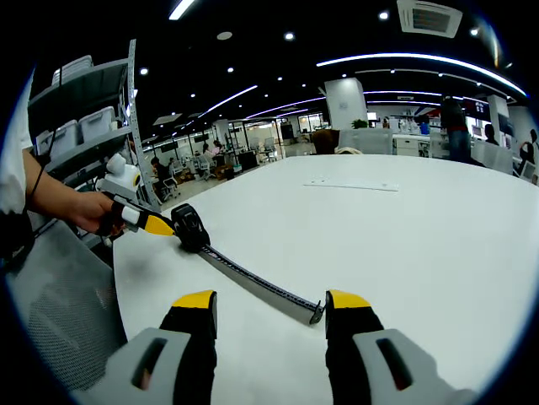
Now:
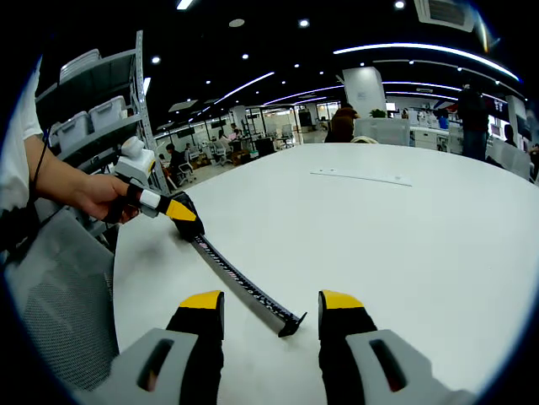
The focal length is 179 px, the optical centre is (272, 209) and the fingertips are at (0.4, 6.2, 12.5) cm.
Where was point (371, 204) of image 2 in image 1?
[365, 210]
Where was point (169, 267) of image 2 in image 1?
[179, 278]
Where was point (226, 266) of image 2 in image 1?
[242, 272]
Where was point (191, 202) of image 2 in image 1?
[196, 214]
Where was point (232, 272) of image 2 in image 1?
[250, 277]
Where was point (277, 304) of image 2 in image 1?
[299, 299]
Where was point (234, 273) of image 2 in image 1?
[252, 278]
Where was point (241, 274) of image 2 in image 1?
[259, 278]
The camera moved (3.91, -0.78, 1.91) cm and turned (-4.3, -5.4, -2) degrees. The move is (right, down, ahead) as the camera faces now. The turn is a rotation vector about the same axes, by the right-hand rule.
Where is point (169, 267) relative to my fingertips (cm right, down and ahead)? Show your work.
Match in image 1: (179, 278)
Lens distortion: too large to triangulate
Depth ~ 24.7 cm
Right of the camera ~ -16.8 cm
Down from the camera ~ 9.6 cm
Offset = (right, down, depth) - fingertips = (-16.8, 9.6, 24.7) - (0.4, 6.2, 12.5) = (-17.2, 3.4, 12.2) cm
Is that point where the fingertips would close? no
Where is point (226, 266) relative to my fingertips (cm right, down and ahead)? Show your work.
Match in image 1: (242, 272)
Lens distortion: small
With the camera's turn undone = (242, 272) rotated by (4.3, 5.4, 2) degrees = (258, 256)
Parallax in x = 258 - 226 = 32 px
Pixels from centre = 258 - 272 = -14 px
Depth = (focal length * move right - pixels from centre * move ahead) / parallax = (179 * 3.91 - (-14) * 1.91) / 32 = (699.89 - (-26.74)) / 32 = 726.63 / 32 = 22.7 cm
Right of the camera ~ -6.2 cm
Down from the camera ~ 7.6 cm
Offset = (right, down, depth) - fingertips = (-6.2, 7.6, 22.7) - (0.4, 6.2, 12.5) = (-6.6, 1.4, 10.2) cm
Is that point where the fingertips would close? no
